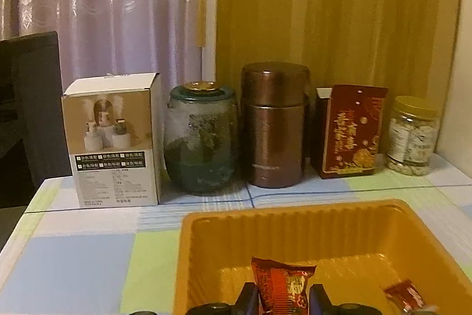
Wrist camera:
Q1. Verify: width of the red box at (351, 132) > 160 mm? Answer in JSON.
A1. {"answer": false}

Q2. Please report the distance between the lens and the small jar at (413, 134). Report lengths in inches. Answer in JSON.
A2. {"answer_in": 23.4}

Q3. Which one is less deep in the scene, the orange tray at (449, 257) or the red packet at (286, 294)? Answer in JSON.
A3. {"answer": "red packet"}

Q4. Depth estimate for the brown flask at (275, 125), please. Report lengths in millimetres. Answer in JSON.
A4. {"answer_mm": 519}

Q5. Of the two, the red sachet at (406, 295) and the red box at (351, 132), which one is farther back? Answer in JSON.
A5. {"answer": "red box"}

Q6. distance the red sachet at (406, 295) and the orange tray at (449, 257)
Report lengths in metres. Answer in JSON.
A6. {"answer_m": 0.062}

